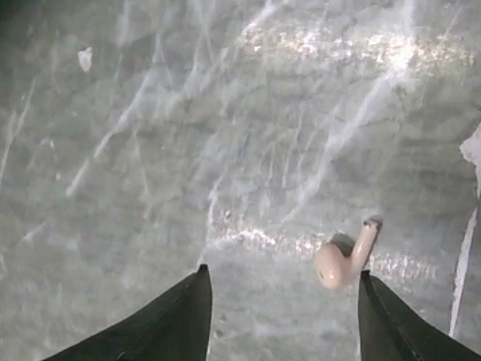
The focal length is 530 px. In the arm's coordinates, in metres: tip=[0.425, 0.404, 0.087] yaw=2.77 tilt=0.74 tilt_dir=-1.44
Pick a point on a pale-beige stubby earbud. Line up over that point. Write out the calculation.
Pale-beige stubby earbud: pixel (338, 269)
Spot straight below the gripper: (357, 230)
Offset right in the picture ≈ -0.007 m
Offset up in the picture ≈ -0.017 m
Picture right, in the arm's axes = (cos(yaw), sin(yaw)) = (cos(2.77), sin(2.77)) = (-0.932, 0.363)
Picture up, in the arm's axes = (-sin(yaw), cos(yaw)) = (-0.363, -0.932)
Move = offset right × picture right + offset up × picture up = -0.007 × (-0.932, 0.363) + (-0.017) × (-0.363, -0.932) = (0.013, 0.013) m
New position = tip + move = (0.425, 0.404) + (0.013, 0.013) = (0.438, 0.417) m
Length of the move = √(0.013² + 0.013²) = 0.018 m
Lined up already (within 0.02 m)? 0.018 < 0.02, so yes
